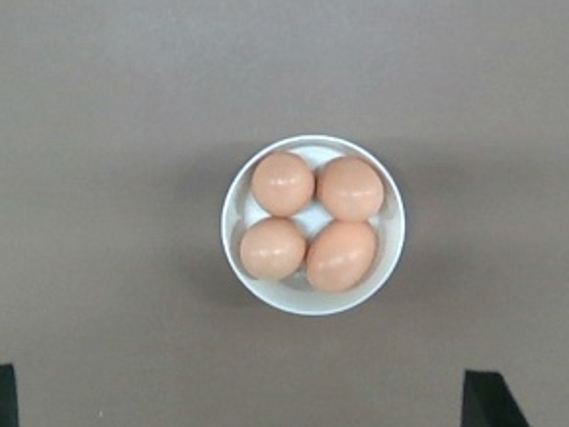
Is it a mistake to try to cover the brown egg at (345, 245) with a cloth cut exactly to the outline of the bowl at (288, 294)?
[a] no [b] yes
Answer: a
If the bowl at (288, 294) were set centered on the brown egg at (345, 245), would some of the brown egg at (345, 245) still show around it when seen from above?
[a] no [b] yes
Answer: a
